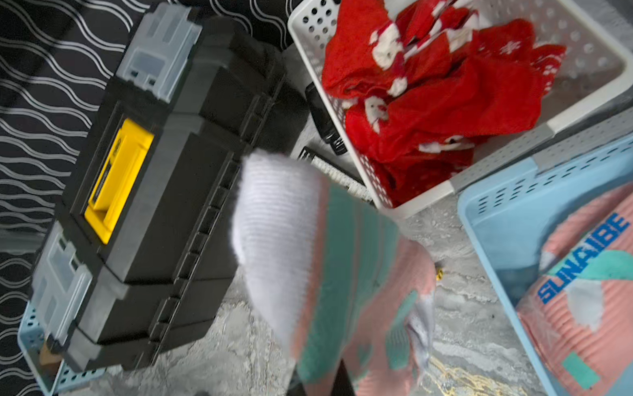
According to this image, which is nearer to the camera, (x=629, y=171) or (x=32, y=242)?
(x=629, y=171)

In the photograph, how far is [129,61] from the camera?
0.344 metres

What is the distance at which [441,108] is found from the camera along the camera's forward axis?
0.245 meters

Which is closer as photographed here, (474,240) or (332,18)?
(474,240)

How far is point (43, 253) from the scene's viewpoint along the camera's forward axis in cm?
35.8

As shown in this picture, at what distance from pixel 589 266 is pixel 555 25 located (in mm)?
193

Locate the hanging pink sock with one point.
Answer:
(324, 272)

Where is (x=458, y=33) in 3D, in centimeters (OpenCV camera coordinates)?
(14.1, -15.1, 27.1)

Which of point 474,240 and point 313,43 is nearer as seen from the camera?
point 474,240

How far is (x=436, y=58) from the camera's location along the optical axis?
0.271m

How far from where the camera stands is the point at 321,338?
0.233 ft

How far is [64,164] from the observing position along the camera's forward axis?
0.584 metres

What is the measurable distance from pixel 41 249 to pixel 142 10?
0.333 meters

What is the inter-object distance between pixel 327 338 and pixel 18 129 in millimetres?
696

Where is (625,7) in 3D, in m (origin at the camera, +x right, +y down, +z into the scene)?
(0.312, -0.178, 0.272)

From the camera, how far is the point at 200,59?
285 millimetres

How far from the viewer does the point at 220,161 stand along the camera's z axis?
1.069ft

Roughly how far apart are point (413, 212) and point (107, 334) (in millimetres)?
345
